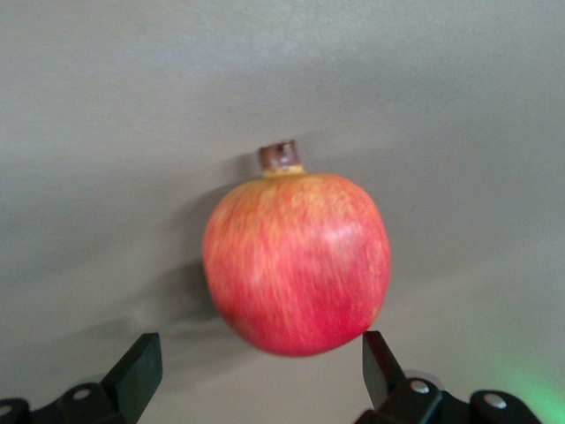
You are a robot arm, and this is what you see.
### How much higher or lower than the tool line is the fruit, as seen by the wrist camera? Round it.
Jog 0.05 m up.

### On which side, left or right, of the fingers is the fruit?
Right, no doubt.

### what is distance of the fruit to the camera
Round it.
0.12 m from the camera.

